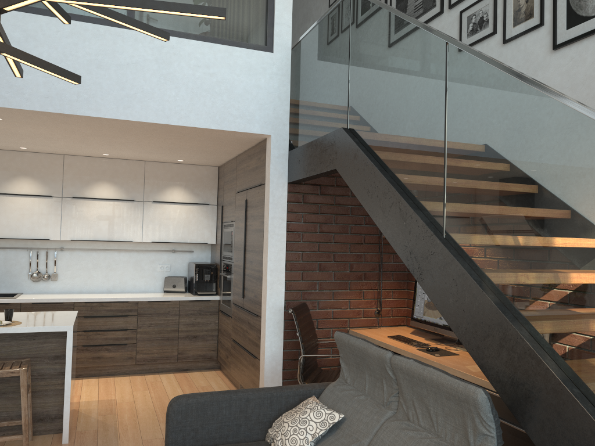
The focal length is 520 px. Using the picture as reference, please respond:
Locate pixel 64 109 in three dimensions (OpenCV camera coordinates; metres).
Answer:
(-1.71, -0.83, 3.78)

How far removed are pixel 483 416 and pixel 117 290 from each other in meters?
5.11

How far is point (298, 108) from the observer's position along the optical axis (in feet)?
14.2

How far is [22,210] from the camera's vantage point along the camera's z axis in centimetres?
552

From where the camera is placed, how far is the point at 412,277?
470cm

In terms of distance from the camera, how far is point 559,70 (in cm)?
325

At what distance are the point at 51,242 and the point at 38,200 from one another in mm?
568

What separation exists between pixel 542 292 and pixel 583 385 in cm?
33

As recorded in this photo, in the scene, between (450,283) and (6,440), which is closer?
(450,283)

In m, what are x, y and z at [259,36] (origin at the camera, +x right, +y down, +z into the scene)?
(-0.32, -1.58, 4.38)

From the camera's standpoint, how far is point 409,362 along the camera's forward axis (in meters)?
2.32

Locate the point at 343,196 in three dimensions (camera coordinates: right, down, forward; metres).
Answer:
(0.41, -0.23, 4.58)

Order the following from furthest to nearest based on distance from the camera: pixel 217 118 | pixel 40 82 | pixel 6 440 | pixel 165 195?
pixel 165 195, pixel 217 118, pixel 40 82, pixel 6 440

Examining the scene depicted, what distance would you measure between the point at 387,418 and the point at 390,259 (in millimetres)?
2380

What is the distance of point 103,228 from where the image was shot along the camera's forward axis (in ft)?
19.0

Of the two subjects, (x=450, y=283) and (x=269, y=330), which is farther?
(x=269, y=330)

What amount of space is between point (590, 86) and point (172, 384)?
178 inches

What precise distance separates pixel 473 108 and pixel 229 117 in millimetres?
2397

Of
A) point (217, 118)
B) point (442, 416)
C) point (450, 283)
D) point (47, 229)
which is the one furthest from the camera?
point (47, 229)

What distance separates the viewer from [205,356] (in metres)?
5.91

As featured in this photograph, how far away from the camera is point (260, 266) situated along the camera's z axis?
14.7 feet

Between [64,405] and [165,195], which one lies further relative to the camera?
[165,195]

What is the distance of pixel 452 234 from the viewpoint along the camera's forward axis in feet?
7.76
